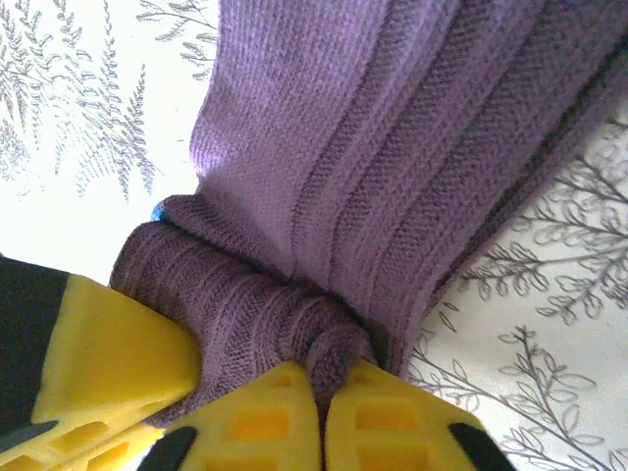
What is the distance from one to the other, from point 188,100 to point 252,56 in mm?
38

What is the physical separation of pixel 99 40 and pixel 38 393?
0.12 m

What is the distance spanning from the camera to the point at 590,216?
0.07 meters

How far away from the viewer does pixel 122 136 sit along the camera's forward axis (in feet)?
0.48

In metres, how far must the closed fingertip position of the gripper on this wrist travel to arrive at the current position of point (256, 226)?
0.04

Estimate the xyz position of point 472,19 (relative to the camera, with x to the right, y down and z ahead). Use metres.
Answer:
(0.026, -0.036, 0.063)

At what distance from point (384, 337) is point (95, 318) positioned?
0.224 feet

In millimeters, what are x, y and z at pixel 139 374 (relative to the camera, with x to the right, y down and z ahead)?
(-42, 33, 91)

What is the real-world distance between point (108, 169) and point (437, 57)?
5.68 inches

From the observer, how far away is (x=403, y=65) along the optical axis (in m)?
0.07

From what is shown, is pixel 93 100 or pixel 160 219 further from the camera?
pixel 93 100

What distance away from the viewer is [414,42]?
0.07 metres

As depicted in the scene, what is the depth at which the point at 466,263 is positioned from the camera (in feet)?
0.27

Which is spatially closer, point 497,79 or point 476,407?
point 497,79

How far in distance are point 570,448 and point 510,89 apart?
0.256ft

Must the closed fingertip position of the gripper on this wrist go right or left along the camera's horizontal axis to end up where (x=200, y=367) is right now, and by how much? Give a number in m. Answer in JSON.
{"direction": "left", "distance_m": 0.033}

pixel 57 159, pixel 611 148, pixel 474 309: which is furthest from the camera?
pixel 57 159

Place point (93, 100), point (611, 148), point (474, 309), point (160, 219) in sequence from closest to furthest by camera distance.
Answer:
point (611, 148) < point (474, 309) < point (160, 219) < point (93, 100)

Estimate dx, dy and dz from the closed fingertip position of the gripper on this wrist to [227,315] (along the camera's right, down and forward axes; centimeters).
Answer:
(-2.4, -1.5, 0.3)

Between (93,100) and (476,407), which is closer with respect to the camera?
(476,407)

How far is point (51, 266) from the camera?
250 millimetres

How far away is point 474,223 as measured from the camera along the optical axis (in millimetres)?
74

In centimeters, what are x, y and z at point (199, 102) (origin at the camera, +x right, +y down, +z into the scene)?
(-3.5, -4.0, 11.5)

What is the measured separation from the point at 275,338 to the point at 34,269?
0.06 m

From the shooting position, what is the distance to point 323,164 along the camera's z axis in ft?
0.28

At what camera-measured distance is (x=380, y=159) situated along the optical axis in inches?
3.08

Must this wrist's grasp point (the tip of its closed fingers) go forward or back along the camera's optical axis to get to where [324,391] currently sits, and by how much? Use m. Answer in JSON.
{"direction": "back", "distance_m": 0.019}
